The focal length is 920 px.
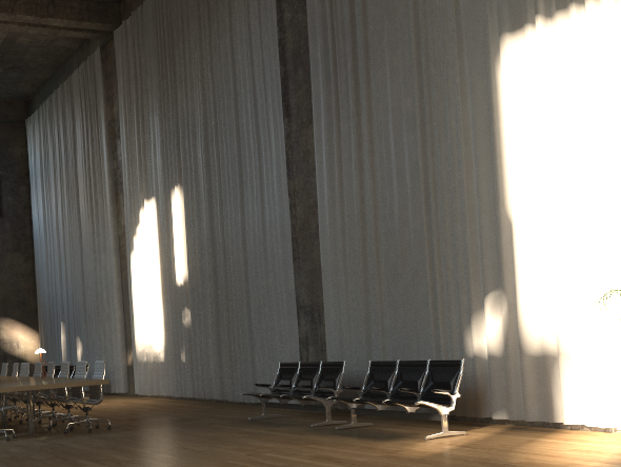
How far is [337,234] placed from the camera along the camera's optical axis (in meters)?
13.9

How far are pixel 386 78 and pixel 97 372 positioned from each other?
5922 mm

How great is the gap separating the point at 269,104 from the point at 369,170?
10.6 feet

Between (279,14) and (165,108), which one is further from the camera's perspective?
(165,108)

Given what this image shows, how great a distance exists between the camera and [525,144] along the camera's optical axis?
1058 cm

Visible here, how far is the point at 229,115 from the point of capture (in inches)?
666

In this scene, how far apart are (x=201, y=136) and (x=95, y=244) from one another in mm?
7119

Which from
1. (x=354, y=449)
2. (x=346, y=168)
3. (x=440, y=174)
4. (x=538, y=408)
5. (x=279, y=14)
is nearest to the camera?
(x=354, y=449)

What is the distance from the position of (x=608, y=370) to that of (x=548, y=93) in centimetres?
300

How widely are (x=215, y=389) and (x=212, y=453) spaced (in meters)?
7.85

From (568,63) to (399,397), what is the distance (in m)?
4.14

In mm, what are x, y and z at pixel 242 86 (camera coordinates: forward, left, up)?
(16464, 1201, 2543)

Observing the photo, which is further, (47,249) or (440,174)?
(47,249)

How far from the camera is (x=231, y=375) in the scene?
55.4 feet

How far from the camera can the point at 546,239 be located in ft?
33.8

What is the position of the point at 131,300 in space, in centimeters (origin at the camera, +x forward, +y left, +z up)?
(2147, 422, -158)

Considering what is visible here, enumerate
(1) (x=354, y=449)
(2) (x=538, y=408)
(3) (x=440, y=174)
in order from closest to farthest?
1. (1) (x=354, y=449)
2. (2) (x=538, y=408)
3. (3) (x=440, y=174)

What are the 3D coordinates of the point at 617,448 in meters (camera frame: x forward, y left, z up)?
(8.48, -2.79, -1.96)

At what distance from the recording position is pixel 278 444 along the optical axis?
403 inches

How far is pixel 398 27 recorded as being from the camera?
12.6 meters

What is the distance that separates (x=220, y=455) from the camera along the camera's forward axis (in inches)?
373

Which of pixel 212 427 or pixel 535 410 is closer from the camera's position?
pixel 535 410

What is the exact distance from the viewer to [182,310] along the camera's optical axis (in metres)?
18.8
